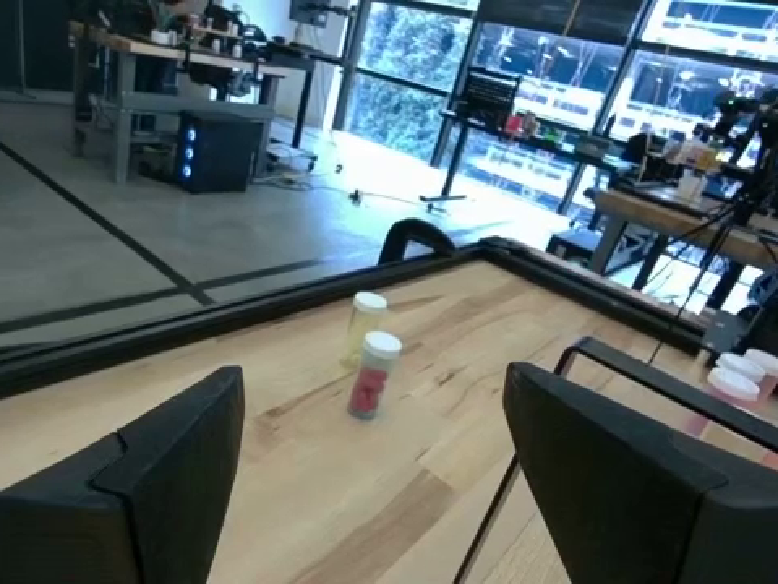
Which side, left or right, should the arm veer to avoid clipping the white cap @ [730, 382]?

Left.

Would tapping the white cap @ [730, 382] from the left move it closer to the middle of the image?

No.

